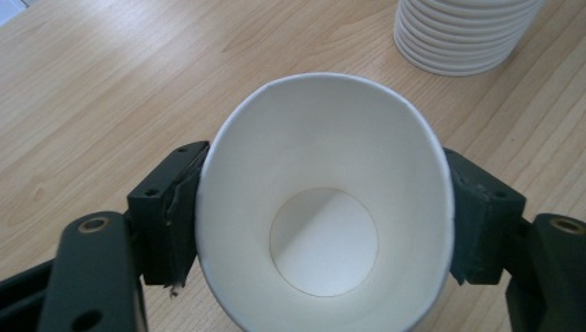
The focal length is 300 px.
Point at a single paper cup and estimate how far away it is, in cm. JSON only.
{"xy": [325, 208], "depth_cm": 14.0}
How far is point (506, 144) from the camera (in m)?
0.157
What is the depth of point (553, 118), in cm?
15.9
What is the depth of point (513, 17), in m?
0.145
